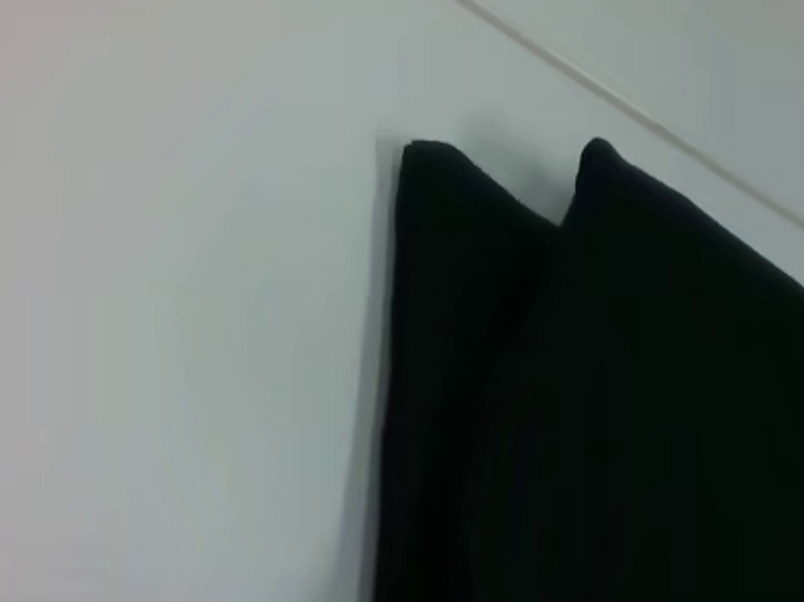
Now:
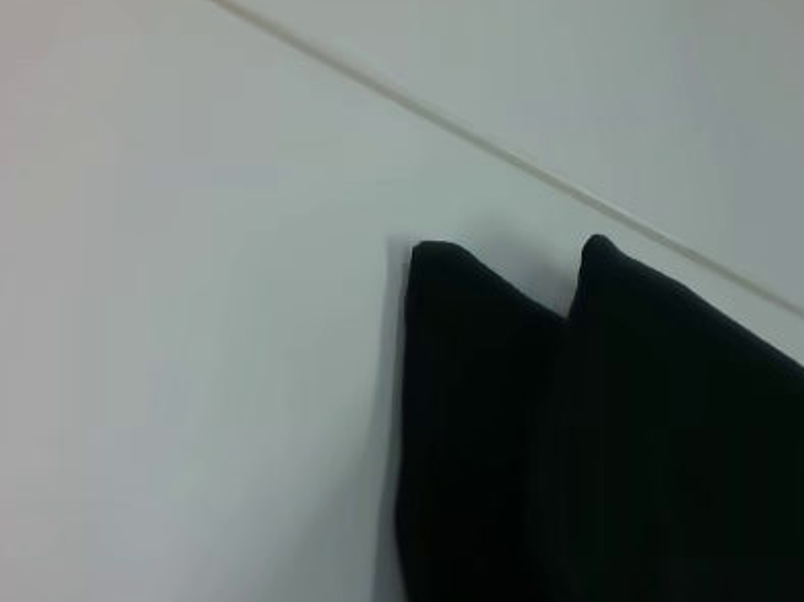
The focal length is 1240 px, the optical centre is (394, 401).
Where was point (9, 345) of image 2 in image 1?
out of view
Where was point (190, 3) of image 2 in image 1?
out of view
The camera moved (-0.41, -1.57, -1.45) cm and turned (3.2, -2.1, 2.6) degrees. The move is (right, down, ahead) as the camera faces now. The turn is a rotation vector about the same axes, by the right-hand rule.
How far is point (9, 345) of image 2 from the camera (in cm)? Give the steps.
In image 1: out of view, so can't triangulate
Depth ~ 21.5 cm
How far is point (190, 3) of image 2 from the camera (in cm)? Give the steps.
In image 1: out of view, so can't triangulate
Depth ~ 28.6 cm
